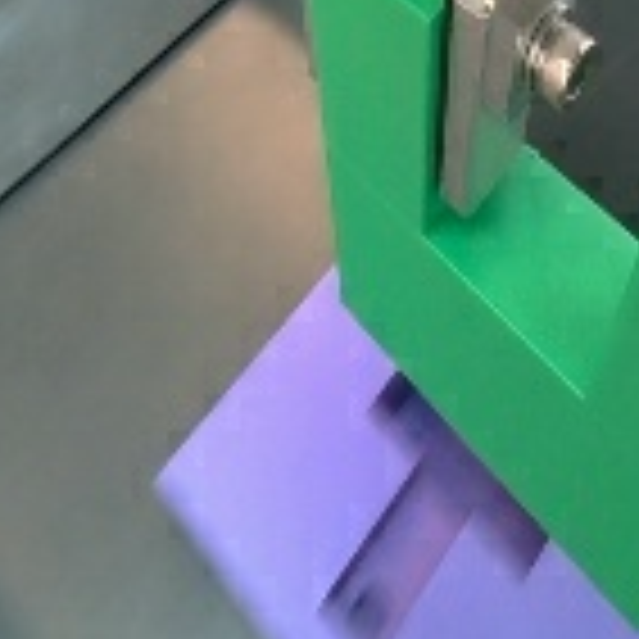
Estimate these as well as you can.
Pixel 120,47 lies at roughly 55 cm from the camera.
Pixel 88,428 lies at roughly 46 cm from the camera.
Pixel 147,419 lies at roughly 45 cm from the camera.
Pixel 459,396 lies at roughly 17 cm from the camera.
